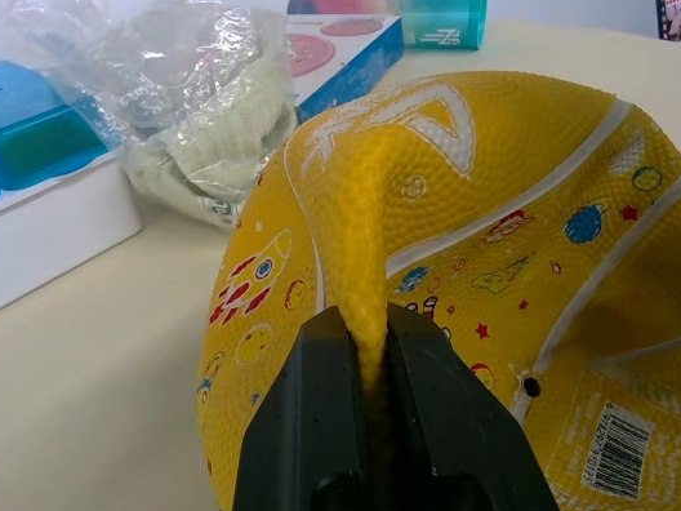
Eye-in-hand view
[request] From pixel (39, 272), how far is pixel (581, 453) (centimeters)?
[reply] It's about 30.6 cm.
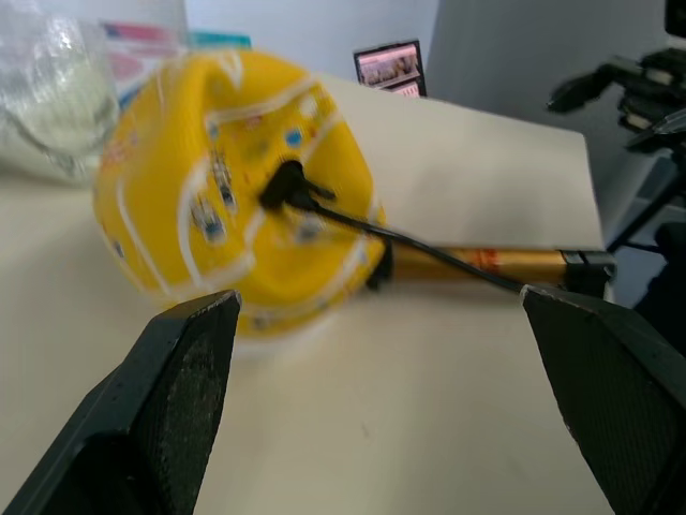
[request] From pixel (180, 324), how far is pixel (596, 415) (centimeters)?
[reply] It's about 7.5 cm.
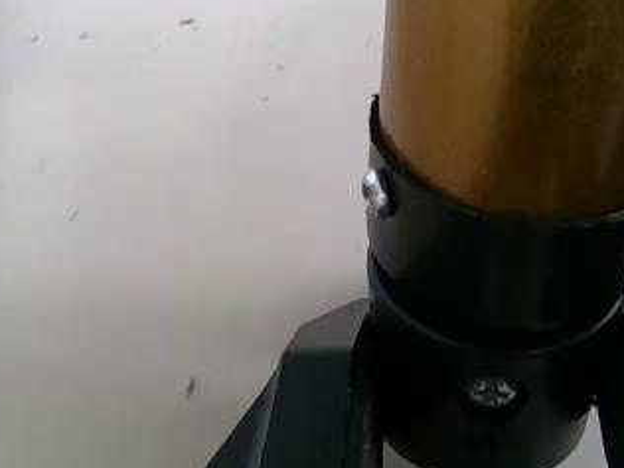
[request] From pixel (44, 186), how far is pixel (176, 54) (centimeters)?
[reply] It's about 4.0 cm.
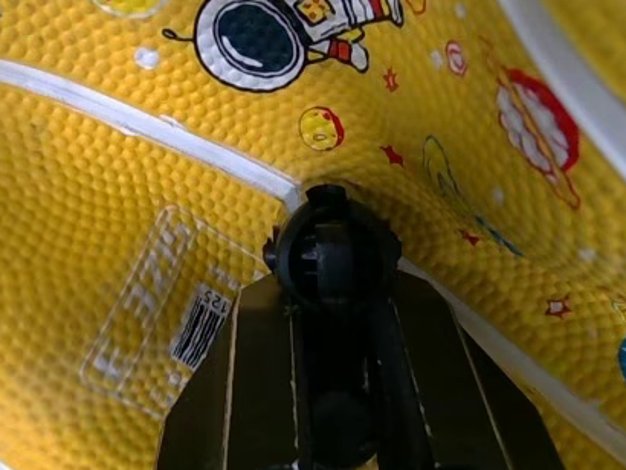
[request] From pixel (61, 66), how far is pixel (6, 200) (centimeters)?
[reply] It's about 2.2 cm.
